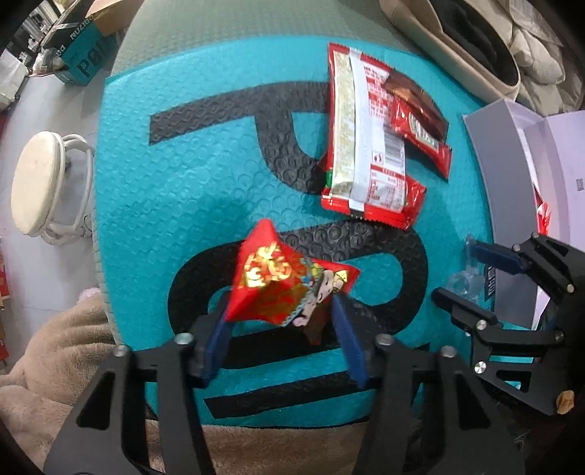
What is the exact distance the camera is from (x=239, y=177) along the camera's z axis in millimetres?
134

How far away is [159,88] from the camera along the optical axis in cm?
12.6

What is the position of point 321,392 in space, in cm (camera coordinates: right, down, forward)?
(2.5, 11.9, 14.2)

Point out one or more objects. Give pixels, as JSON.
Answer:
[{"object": "red candy packet", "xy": [288, 288]}]

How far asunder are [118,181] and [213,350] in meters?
0.14

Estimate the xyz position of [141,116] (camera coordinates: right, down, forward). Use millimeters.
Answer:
(-111, -91, 125)

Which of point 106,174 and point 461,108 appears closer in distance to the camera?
point 106,174

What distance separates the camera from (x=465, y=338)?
0.525 feet

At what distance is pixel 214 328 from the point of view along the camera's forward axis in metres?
0.09

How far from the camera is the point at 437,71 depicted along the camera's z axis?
15.4 cm

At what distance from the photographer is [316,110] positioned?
0.14m

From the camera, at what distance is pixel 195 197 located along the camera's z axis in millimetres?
131

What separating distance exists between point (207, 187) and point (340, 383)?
0.17 meters

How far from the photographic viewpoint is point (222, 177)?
0.434ft

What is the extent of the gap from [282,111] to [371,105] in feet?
0.21

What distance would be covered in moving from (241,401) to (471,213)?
25.3 cm
